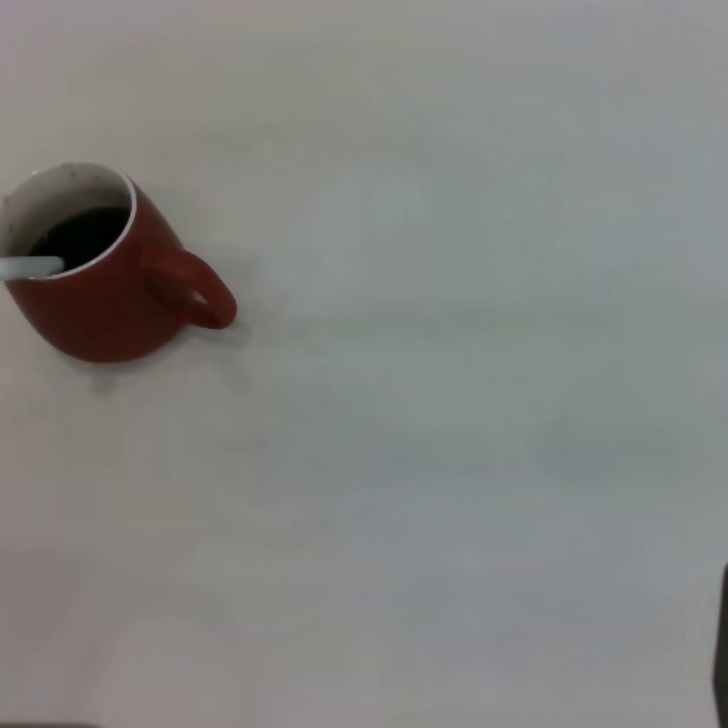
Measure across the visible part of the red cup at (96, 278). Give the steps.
Physical span ≈ 10.0 cm
Endpoints: (38, 332), (164, 218)
Span in the image = √((164 − 38)² + (332 − 218)²) = 170 px
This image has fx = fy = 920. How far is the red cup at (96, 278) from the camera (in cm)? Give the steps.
Distance from the camera = focal length × physical span ÷ span in the image = 920 × 10.0 ÷ 170 = 54.1 cm
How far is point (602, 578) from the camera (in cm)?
47.9
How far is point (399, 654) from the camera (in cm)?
46.3
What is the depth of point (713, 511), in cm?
49.6
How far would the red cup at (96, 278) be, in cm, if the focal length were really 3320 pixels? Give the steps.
Distance from the camera = focal length × physical span ÷ span in the image = 3320 × 10.0 ÷ 170 = 195.3 cm
